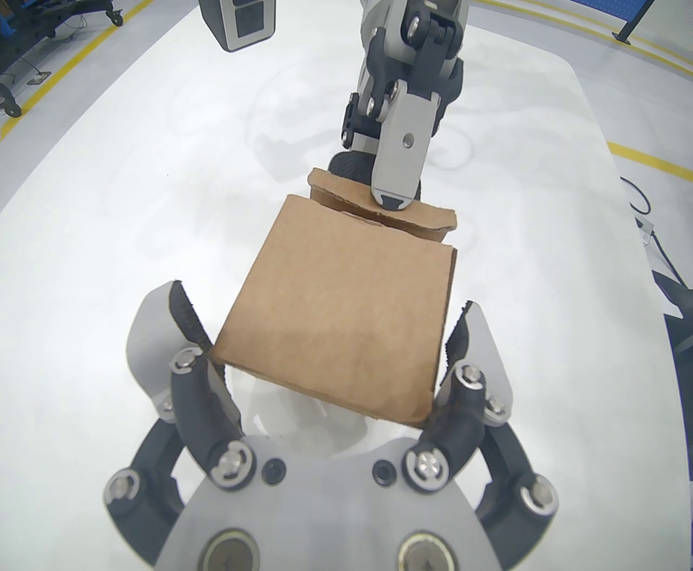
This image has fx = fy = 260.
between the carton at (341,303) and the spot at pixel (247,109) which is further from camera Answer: spot at pixel (247,109)
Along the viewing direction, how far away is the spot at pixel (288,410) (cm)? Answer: 16.0
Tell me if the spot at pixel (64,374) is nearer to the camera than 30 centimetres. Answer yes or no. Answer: Yes.
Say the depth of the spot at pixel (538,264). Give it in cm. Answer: 21.9
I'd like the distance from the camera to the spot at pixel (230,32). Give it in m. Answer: 0.131
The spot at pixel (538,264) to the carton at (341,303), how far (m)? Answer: 0.211
